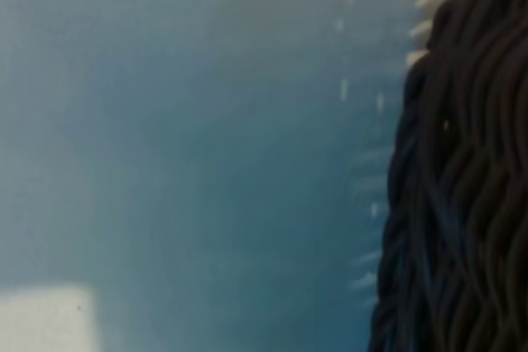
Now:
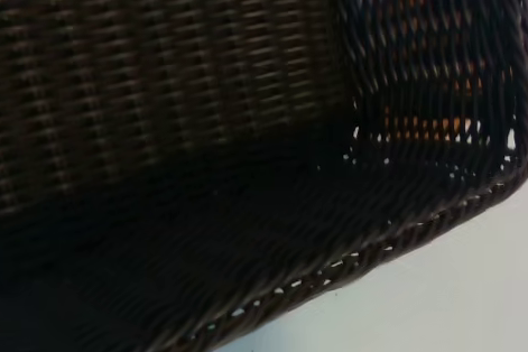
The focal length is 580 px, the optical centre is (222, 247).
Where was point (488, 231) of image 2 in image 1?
out of view
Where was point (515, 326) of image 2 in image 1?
out of view
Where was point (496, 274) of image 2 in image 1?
out of view
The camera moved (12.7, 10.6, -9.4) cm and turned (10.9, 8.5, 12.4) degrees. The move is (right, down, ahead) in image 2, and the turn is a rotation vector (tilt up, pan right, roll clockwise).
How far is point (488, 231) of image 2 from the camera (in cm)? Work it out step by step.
Same point in image 1: out of view, so can't triangulate
Depth by eye ≈ 35.5 cm
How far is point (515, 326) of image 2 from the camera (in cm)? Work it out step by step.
Same point in image 1: out of view, so can't triangulate
Depth by eye ≈ 38.9 cm
